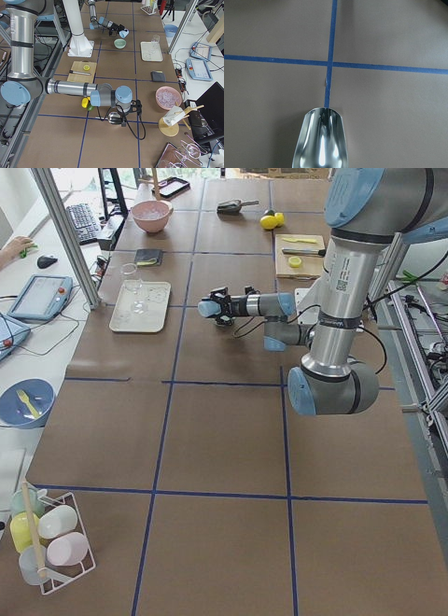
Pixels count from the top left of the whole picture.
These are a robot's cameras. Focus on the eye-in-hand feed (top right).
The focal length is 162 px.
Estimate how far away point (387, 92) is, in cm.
32.8
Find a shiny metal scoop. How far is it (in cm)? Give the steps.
Location: (321, 140)
Edge pixels: (298, 137), (344, 137)
Span in pixels = 344 - 298 = 46 px
Real span ~ 8.7 cm
Distance from the camera = focal length * real span / span in pixels = 162 * 8.7 / 46 = 30.6 cm
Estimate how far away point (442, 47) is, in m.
0.33
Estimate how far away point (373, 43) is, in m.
0.33
